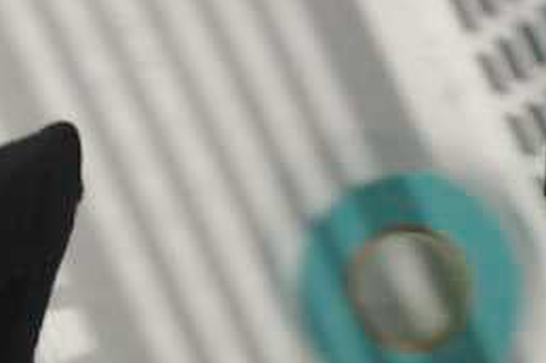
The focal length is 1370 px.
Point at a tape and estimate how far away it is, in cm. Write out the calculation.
Position in the image: (407, 205)
Opposite edges: (309, 327), (510, 251)
Size in the image = √((510 - 309)² + (327 - 251)²) = 215 px
Real size ≈ 5.0 cm
Distance from the camera = focal length · real size / size in the image = 1370 · 5.0 / 215 = 31.9 cm
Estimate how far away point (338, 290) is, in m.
0.318
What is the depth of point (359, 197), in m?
0.320
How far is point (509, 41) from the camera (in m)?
0.300
